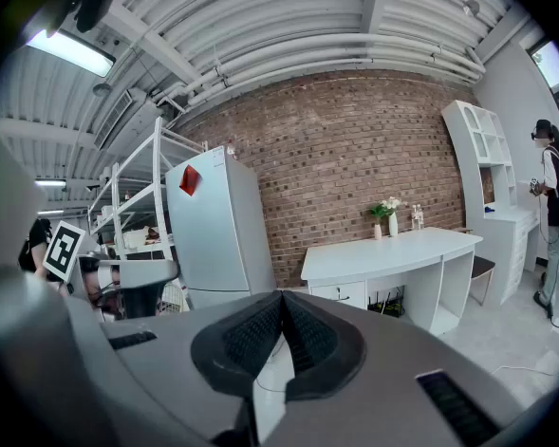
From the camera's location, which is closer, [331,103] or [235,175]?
[235,175]

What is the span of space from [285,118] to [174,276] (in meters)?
1.558

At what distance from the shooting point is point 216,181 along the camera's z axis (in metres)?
0.757

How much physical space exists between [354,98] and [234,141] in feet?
4.349

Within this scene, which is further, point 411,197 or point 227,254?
point 411,197

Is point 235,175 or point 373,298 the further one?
point 373,298

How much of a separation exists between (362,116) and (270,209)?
50.56 inches

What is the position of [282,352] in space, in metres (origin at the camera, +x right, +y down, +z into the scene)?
(0.017, 1.051, 0.940)

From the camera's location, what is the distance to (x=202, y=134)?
1.450m

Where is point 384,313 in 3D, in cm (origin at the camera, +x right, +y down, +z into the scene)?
(97.9, 85.5, 103.0)

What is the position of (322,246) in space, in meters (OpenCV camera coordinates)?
(0.388, 0.209, 1.263)

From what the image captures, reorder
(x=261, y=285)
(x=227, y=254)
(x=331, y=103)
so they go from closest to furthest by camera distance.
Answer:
(x=227, y=254), (x=261, y=285), (x=331, y=103)

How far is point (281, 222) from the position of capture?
4.394ft

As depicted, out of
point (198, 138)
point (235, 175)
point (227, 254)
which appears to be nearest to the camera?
point (227, 254)

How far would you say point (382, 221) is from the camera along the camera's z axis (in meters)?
1.119

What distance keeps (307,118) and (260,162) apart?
63.8 cm

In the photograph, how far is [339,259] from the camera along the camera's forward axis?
881 millimetres

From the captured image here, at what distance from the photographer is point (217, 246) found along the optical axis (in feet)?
2.604

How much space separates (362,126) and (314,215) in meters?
0.980

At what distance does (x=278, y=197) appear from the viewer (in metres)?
1.322

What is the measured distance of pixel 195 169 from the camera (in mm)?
779

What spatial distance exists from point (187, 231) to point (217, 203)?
11.92 inches

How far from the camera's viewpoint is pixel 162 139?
0.868 meters
